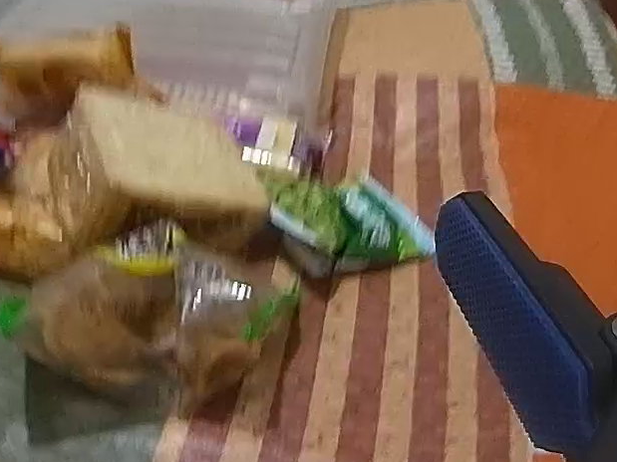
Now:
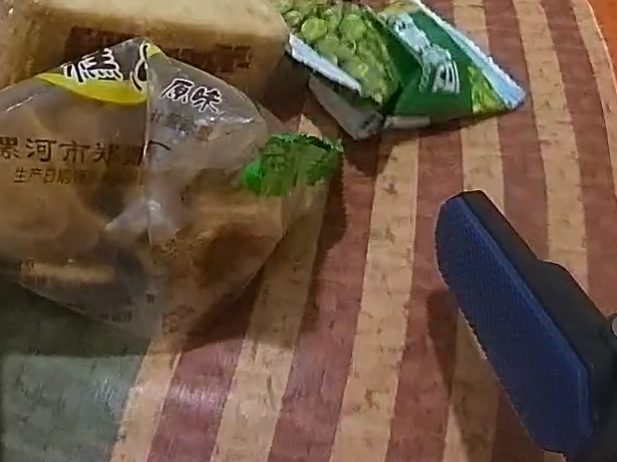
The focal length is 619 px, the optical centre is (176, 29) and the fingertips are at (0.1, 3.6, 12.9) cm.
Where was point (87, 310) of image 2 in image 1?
[128, 399]
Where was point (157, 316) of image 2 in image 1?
[175, 402]
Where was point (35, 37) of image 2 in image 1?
[106, 207]
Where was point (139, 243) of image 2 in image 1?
[166, 358]
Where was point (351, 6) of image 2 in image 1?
[315, 181]
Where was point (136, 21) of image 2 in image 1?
[172, 197]
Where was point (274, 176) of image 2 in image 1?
[256, 328]
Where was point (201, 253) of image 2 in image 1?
[208, 369]
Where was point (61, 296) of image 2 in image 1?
[109, 389]
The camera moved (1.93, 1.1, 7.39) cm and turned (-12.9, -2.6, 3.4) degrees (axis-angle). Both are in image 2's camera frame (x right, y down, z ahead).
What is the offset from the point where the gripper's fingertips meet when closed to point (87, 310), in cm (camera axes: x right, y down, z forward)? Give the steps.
In image 1: (128, 399)
Lens distortion: too large to triangulate
Estimated depth ≈ 11.7 cm
Right of the camera ≈ -1.8 cm
Down from the camera ≈ 5.8 cm
From the fingertips = (right, down, depth) - fingertips = (-1.8, 5.8, 11.7) - (0.1, 3.6, 12.9) = (-1.9, 2.2, -1.2) cm
Between the fingers? maybe
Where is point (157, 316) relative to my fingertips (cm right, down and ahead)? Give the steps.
In image 1: (175, 402)
Lens distortion: too large to triangulate
Estimated depth ≈ 12.0 cm
Right of the camera ≈ -0.4 cm
Down from the camera ≈ 6.0 cm
From the fingertips = (right, down, depth) - fingertips = (-0.4, 6.0, 12.0) - (0.1, 3.6, 12.9) = (-0.5, 2.4, -0.9) cm
Between the fingers? no
